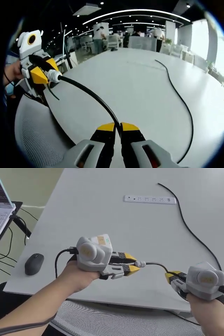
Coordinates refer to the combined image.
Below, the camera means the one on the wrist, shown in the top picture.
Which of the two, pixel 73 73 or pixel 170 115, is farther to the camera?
pixel 73 73

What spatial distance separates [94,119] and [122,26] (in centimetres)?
437.1

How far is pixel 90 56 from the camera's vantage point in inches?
145.84

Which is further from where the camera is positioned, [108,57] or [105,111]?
[108,57]

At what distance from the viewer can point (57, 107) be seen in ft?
0.830

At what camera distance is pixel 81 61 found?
326.0 centimetres

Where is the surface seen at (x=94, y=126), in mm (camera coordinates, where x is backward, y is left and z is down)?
(-197, 64, 119)

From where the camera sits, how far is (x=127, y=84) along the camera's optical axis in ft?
1.119

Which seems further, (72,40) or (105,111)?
(72,40)

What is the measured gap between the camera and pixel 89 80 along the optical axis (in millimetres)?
393

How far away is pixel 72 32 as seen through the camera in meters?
3.484

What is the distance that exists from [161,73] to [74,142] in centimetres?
53.9

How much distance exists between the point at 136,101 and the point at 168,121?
14.0 cm

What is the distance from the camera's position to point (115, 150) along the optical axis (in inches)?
5.39

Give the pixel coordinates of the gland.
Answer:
(53, 77)

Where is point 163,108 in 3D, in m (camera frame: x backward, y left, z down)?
(-0.215, -0.168, 0.077)

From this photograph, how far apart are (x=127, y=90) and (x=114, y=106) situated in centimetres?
9.6

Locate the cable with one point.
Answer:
[93,94]

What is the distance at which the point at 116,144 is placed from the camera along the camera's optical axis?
14.9 centimetres
